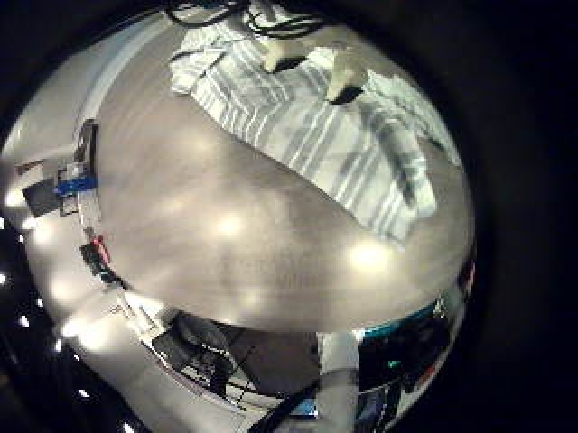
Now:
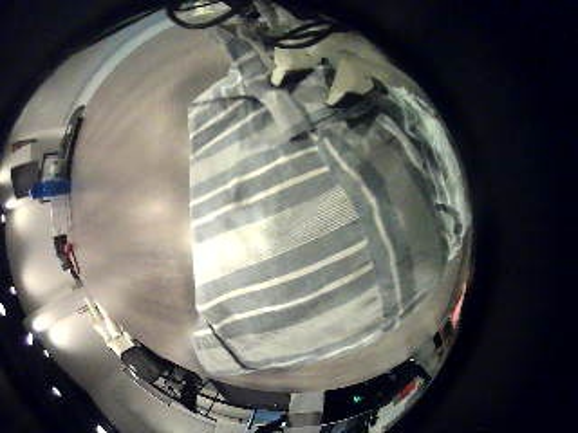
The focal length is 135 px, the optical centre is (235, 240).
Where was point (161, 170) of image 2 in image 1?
[187, 124]
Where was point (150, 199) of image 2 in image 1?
[181, 144]
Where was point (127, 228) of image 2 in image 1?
[161, 175]
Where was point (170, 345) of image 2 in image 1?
[197, 286]
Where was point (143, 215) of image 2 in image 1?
[175, 158]
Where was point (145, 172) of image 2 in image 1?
[175, 130]
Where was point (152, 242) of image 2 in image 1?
[183, 174]
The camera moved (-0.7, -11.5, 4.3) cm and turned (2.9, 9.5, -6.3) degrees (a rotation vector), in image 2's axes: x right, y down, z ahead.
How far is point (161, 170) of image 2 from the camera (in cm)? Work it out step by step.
Match in image 1: (187, 124)
Lens distortion: too large to triangulate
Estimated depth ≈ 12.3 cm
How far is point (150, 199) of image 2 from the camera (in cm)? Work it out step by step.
Match in image 1: (181, 144)
Lens distortion: too large to triangulate
Estimated depth ≈ 13.6 cm
